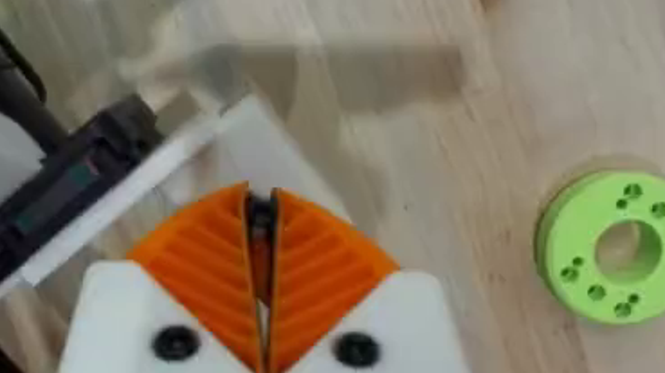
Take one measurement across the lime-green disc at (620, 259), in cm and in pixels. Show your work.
True span ~ 8.8 cm
Endpoints: (620, 172), (620, 323)
Span in the image = 323 - 172 = 151 px
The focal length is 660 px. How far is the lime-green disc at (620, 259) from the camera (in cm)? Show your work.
Depth = focal length * true span / span in the image = 660 * 8.8 / 151 = 38.5 cm
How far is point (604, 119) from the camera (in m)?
0.38
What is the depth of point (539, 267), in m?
0.39
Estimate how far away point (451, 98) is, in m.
0.38
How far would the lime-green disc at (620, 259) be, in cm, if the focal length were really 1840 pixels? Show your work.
Depth = focal length * true span / span in the image = 1840 * 8.8 / 151 = 107.2 cm
